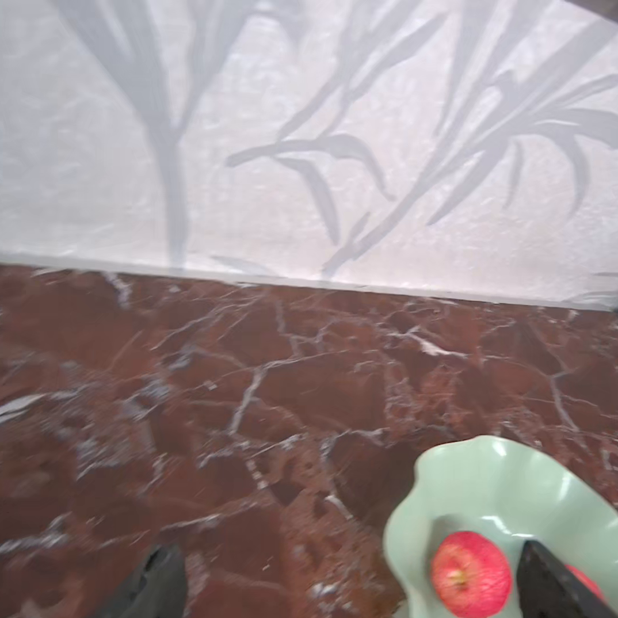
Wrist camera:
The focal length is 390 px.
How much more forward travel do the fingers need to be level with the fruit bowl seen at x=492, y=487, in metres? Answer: 0.202 metres
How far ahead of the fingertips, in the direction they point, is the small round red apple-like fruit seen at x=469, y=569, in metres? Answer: 0.124 metres
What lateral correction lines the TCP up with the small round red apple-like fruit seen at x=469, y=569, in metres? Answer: 0.091 metres right
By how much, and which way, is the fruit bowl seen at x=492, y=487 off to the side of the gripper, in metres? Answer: 0.135 metres right
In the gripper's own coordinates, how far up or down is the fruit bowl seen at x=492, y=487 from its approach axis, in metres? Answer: 0.185 metres down
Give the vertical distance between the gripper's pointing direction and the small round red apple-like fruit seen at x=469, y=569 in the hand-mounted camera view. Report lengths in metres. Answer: 0.181 metres down
